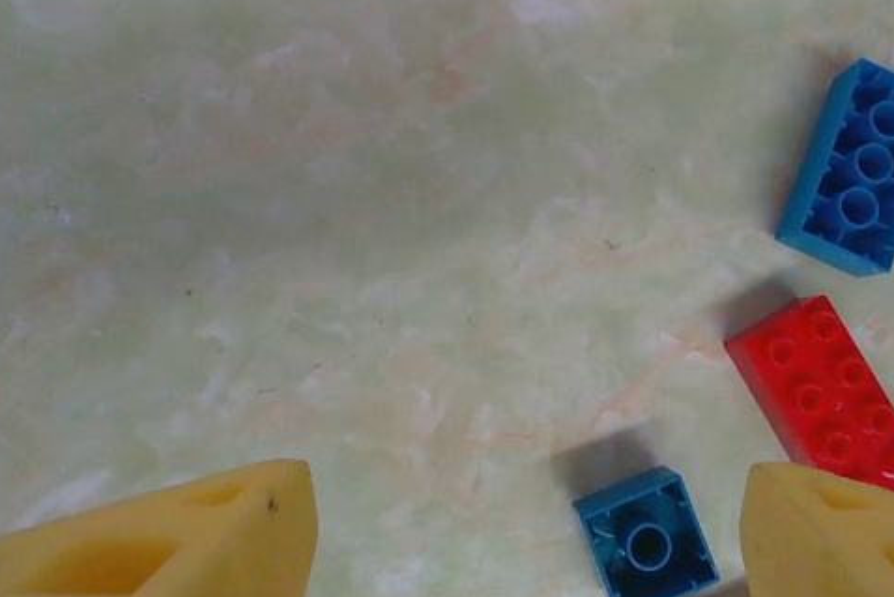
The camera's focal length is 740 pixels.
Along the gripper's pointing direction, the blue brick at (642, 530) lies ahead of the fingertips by 0.077 m.
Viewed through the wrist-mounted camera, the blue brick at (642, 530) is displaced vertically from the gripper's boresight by 0.113 m down.
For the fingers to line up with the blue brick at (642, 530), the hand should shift 0.034 m right.
